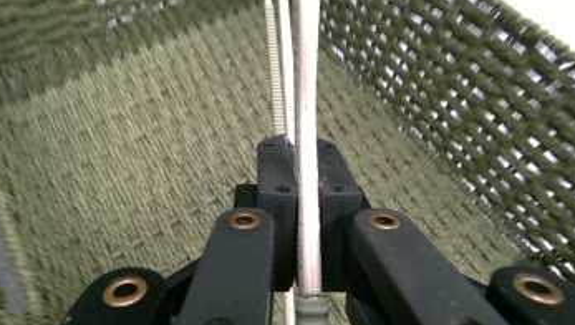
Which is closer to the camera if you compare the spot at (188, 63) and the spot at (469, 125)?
Measured from the camera, the closer of the spot at (188, 63) and the spot at (469, 125) is the spot at (469, 125).
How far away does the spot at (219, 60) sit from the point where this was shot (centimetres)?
From the lens, the spot at (219, 60) is about 29.6 cm away.
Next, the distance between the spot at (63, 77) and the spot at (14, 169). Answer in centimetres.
Measured point to point, the spot at (63, 77) and the spot at (14, 169) are 10.5 cm apart.
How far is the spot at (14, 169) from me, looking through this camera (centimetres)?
In camera coordinates, the spot at (14, 169) has a depth of 19.3 cm.
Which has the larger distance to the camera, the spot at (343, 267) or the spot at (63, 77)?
Between the spot at (343, 267) and the spot at (63, 77), the greater distance from the camera belongs to the spot at (63, 77).
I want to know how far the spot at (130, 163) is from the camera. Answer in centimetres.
The camera sees the spot at (130, 163) at a depth of 24.3 cm.
